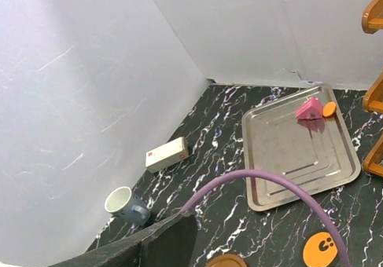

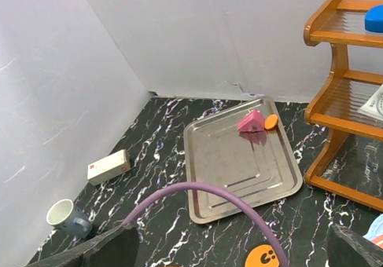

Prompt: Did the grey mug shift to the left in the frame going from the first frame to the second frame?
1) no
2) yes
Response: 2) yes

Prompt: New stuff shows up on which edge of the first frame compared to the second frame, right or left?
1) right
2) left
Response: 2) left

